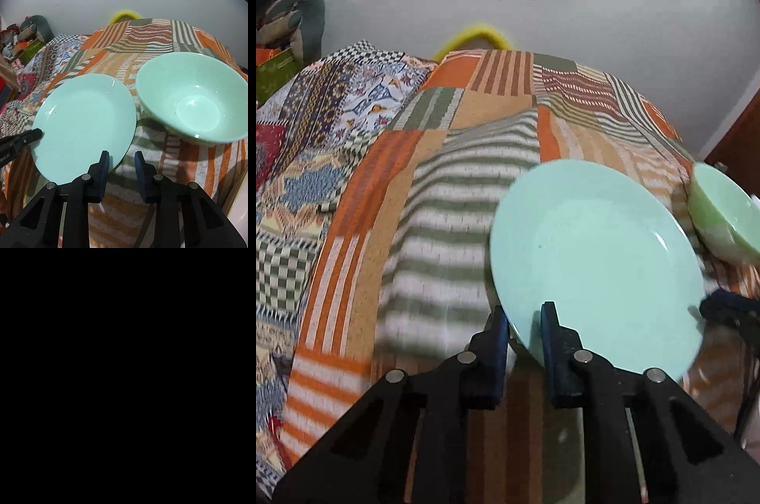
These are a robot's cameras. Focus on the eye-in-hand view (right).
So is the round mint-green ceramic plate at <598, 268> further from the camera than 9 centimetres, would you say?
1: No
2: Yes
2
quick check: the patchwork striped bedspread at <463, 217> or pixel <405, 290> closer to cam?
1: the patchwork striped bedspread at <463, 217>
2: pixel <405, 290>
2
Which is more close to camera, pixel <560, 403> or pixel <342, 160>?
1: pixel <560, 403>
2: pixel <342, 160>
1
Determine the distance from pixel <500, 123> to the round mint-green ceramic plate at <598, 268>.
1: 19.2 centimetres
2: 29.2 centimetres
1
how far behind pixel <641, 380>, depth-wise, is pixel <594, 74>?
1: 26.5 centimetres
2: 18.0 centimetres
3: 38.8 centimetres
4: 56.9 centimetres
3
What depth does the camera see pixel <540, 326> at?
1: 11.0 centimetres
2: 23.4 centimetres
1
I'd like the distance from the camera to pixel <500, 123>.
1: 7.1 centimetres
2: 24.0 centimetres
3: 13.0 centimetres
2
